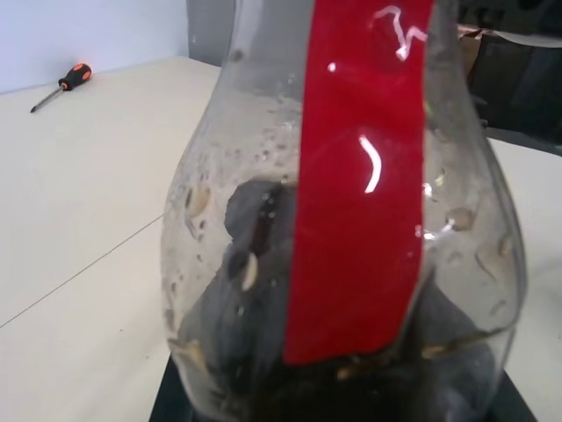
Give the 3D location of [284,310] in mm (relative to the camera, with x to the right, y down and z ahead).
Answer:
(1, 18, 63)

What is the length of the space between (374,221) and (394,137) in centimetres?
1.9

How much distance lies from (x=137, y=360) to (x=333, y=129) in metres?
0.209

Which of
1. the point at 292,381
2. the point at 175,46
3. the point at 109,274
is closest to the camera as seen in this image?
the point at 292,381

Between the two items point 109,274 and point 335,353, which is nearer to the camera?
point 335,353

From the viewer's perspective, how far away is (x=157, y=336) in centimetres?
23.3

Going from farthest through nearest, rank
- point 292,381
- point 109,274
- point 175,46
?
point 175,46 > point 109,274 > point 292,381

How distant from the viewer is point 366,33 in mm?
74

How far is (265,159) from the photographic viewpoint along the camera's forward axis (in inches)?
4.42

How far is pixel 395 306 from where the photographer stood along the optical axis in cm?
6.3

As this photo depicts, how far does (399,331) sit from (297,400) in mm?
21

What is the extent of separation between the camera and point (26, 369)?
0.205m

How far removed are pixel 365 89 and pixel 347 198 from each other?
2.5cm

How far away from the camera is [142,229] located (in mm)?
316

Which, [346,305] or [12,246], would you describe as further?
[12,246]

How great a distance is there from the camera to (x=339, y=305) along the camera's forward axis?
0.062 m

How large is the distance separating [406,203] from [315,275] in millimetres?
23

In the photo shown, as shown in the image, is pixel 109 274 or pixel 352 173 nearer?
pixel 352 173

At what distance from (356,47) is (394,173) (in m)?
0.030

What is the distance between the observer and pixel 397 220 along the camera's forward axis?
0.221ft

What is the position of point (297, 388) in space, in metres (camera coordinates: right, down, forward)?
(0.003, 0.029, 0.056)

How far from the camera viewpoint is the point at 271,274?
67 millimetres

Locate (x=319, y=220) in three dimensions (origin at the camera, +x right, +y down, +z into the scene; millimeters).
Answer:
(8, 1, 68)
